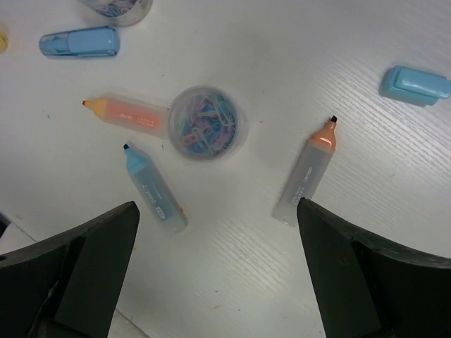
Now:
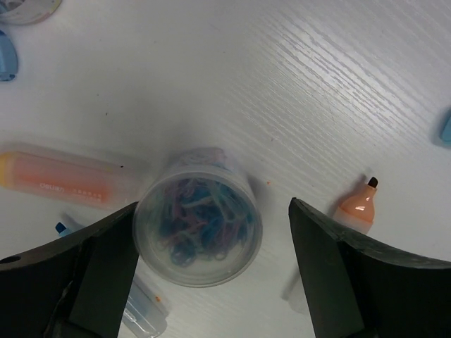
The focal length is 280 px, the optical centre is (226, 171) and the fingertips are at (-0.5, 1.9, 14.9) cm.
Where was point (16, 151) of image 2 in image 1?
[109, 97]
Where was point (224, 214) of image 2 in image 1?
[222, 121]
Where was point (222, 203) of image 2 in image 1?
[221, 115]
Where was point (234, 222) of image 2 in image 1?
[227, 126]
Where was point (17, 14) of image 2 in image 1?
[125, 17]
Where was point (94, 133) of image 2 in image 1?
[154, 87]
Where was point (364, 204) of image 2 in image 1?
[328, 135]
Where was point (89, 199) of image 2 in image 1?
[146, 125]
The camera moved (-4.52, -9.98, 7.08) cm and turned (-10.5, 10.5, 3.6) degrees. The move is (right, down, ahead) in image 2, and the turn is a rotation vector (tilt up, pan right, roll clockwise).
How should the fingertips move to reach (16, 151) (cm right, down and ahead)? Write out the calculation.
Match in image 1: (109, 97)
Lens distortion: small
With the camera's turn undone = (109, 97) rotated by (10.5, -10.5, -3.6) degrees = (24, 38)
Parallax in y = 38 - 151 = -113 px
Pixels from centre = 38 - 171 = -133 px
Depth = (focal length · move down - pixels from centre · move ahead) / parallax = (280 · (-9.98) - (-133) · 7.08) / (-113) = (-2794.4 - (-941.64)) / (-113) = -1852.76 / (-113) = 16.4 cm
Right of the camera ≈ -12.5 cm
Down from the camera ≈ -1.2 cm
From the fingertips = (right, down, depth) - fingertips = (-12.5, -1.2, 16.4) - (-0.5, 1.9, 14.9) = (-12.0, -3.1, 1.5) cm
Would the fingertips close on that exact spot? no
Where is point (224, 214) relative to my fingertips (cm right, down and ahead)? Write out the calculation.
Match in image 1: (222, 121)
Lens distortion: small
With the camera's turn undone = (222, 121) rotated by (10.5, -10.5, -3.6) degrees = (163, 66)
Parallax in y = 66 - 214 = -148 px
Pixels from centre = 66 - 171 = -105 px
Depth = (focal length · move down - pixels from centre · move ahead) / parallax = (280 · (-9.98) - (-105) · 7.08) / (-148) = (-2794.4 - (-743.4)) / (-148) = -2051 / (-148) = 13.9 cm
Right of the camera = (x - centre x) · depth / focal length = (224 - 226) · 13.9 / 280 = -0.1 cm
Down from the camera = (y - centre y) · depth / focal length = (214 - 171) · 13.9 / 280 = 2.1 cm
From the fingertips = (right, down, depth) - fingertips = (-0.1, 2.1, 13.9) - (-0.5, 1.9, 14.9) = (0.4, 0.2, -1.0) cm
Would the fingertips close on that exact spot? yes
